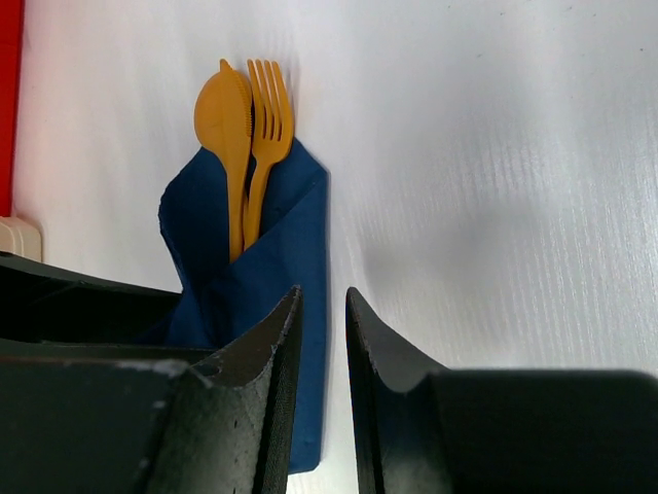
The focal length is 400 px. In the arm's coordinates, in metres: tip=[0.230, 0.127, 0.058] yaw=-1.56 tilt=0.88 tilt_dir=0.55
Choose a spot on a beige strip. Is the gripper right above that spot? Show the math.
Beige strip: pixel (19, 239)
Going straight down, the gripper lands at: (376, 273)
Gap right in the image: about -0.306 m
Gap up in the image: about -0.005 m (measured in the arm's xy plane; from this camera angle, the point appears above the landing spot)
Image right, in the arm's axes = (cos(yaw), sin(yaw)) = (cos(-1.56), sin(-1.56)) = (0.011, -1.000)
Image up, in the arm's axes = (-sin(yaw), cos(yaw)) = (1.000, 0.011)
Move = gap right * image right + gap up * image up = -0.306 * (0.011, -1.000) + (-0.005) * (1.000, 0.011) = (-0.008, 0.306) m
Target = tip + move = (0.230, 0.127) + (-0.008, 0.306) = (0.222, 0.433) m
Length of the move = sqrt((-0.008)^2 + 0.306^2) = 0.306 m
Lined up (within 0.02 m)? 0.306 >= 0.02, so no
